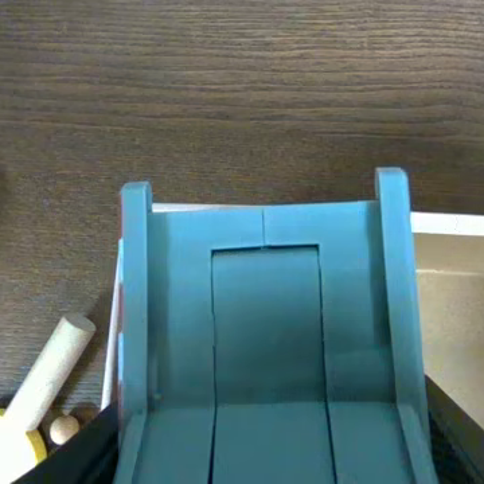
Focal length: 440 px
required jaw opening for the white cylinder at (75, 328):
1.4 centimetres
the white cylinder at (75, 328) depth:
18.8 centimetres
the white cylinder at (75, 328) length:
5.5 centimetres
